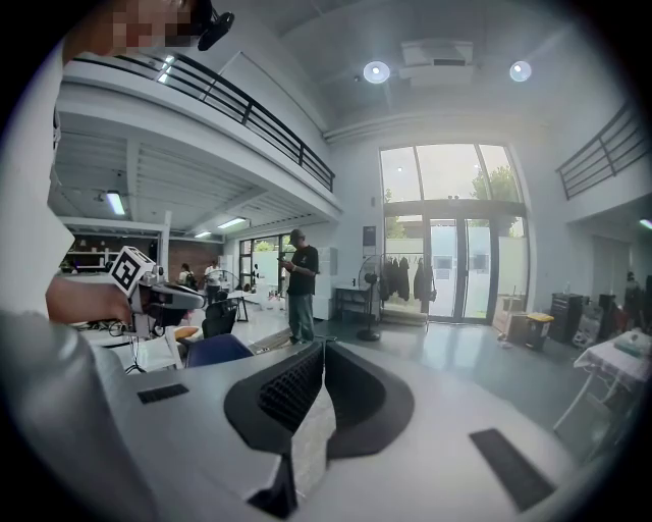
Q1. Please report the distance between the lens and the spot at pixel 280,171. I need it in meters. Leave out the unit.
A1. 2.030

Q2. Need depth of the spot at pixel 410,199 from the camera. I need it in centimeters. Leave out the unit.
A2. 318.7

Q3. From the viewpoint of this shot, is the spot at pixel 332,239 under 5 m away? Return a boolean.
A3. true

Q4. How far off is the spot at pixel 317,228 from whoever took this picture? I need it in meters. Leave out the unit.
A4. 4.077

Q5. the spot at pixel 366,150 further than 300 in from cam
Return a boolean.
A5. false

